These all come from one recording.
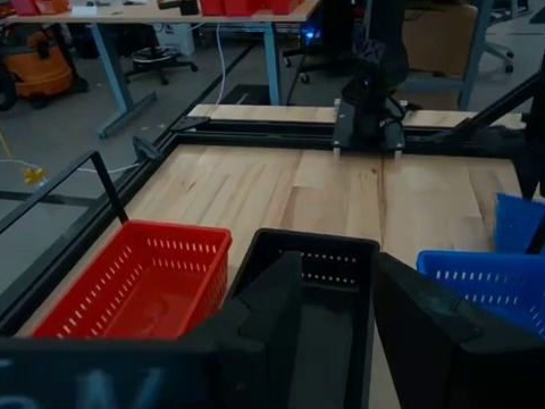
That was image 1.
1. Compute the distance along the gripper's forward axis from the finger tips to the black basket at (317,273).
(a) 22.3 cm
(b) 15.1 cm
a
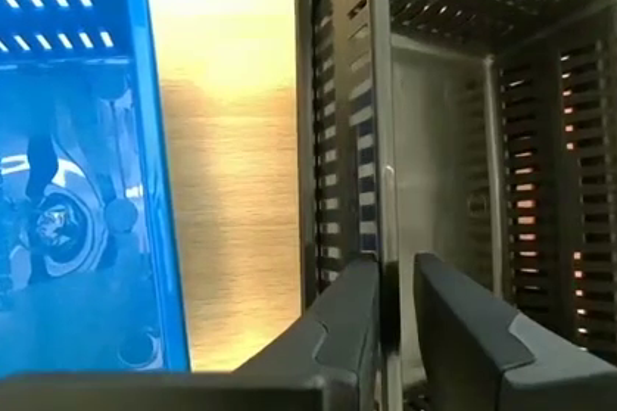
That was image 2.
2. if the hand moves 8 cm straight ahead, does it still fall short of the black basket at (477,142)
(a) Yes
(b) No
a
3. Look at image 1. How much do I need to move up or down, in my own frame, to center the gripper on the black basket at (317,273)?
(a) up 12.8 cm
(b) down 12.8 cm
b
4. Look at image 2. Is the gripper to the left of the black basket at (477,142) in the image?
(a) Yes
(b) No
a
